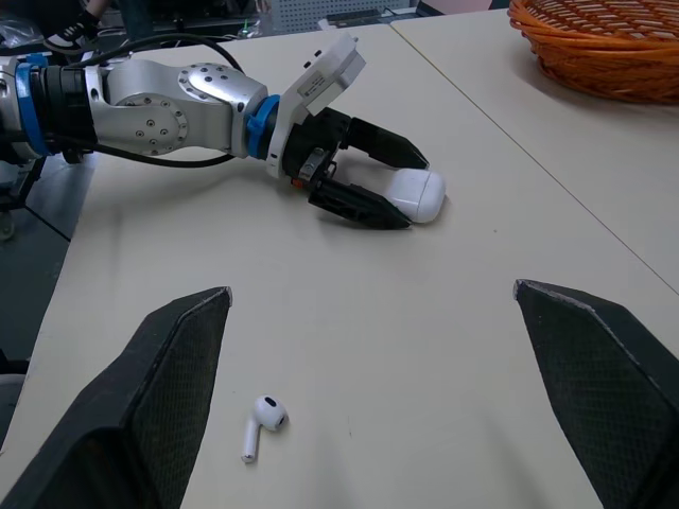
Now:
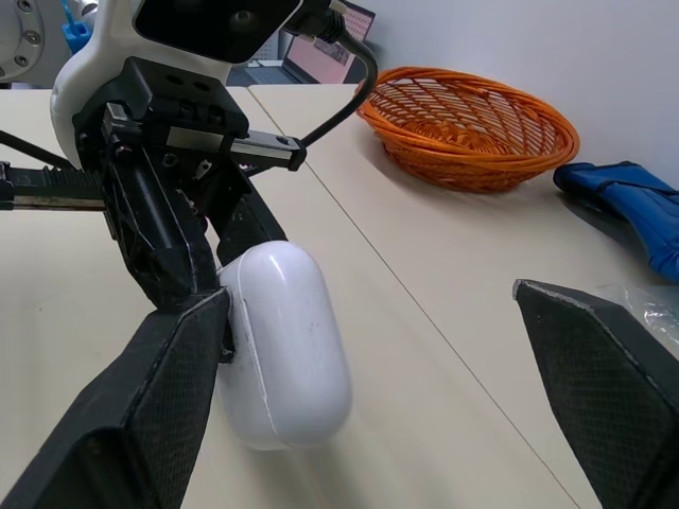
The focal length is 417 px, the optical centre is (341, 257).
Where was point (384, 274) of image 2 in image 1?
[549, 186]
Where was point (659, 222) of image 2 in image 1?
out of view
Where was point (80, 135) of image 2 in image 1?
moved
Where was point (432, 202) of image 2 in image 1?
[603, 116]
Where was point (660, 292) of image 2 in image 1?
out of view
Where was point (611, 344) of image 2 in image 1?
on the gripper
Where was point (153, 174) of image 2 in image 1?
moved
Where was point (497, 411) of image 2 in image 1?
out of view
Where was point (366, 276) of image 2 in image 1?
[529, 188]
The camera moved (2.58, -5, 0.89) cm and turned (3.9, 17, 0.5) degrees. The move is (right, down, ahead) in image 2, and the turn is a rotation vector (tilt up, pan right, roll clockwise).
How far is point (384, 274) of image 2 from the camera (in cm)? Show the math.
Match in image 1: (549, 186)
Lens distortion: small
With the camera's turn undone = (549, 186) rotated by (-3.9, -17, -0.5) degrees = (409, 219)
Parallax in y = 219 - 274 = -55 px
Pixels from centre = 219 - 257 = -38 px
Depth = (focal length * move down - pixels from centre * move ahead) / parallax = (417 * (-5) - (-38) * 0.89) / (-55) = (-2085 - (-33.82)) / (-55) = -2051.18 / (-55) = 37.3 cm
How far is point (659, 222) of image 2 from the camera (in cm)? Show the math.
Match in image 1: out of view, so can't triangulate
Depth by eye ~ 38.7 cm
